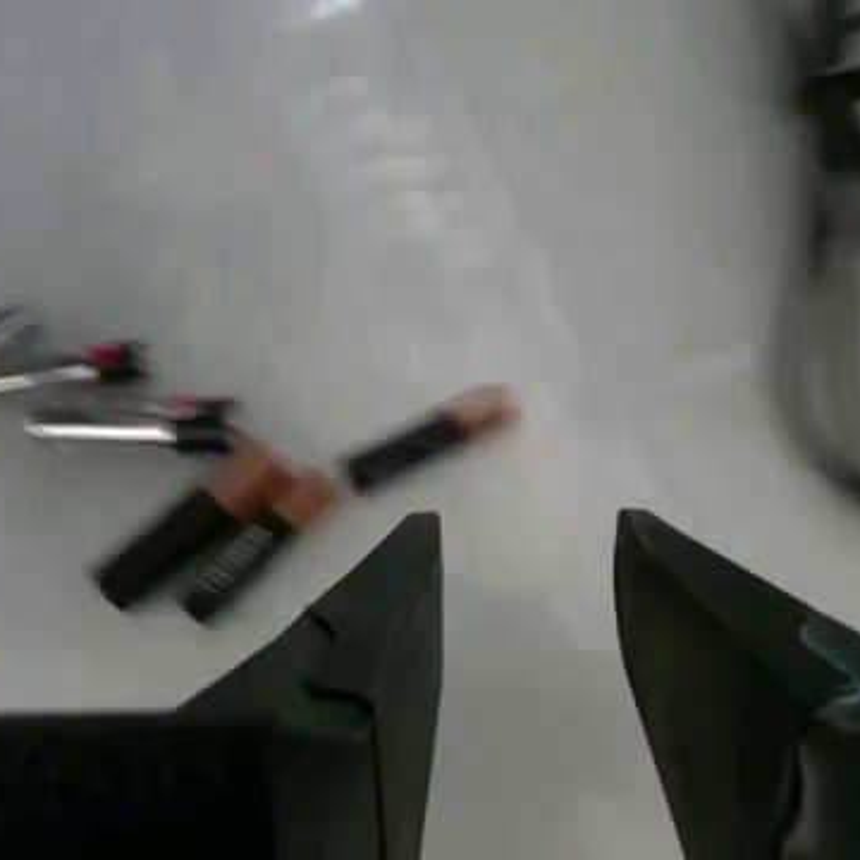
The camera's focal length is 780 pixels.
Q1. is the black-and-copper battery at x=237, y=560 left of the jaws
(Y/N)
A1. Y

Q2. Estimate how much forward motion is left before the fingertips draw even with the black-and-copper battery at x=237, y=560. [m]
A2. 0.055

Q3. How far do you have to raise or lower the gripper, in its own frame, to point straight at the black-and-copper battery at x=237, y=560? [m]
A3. 0.031 down

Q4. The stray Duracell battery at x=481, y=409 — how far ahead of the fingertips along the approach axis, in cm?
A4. 7.9

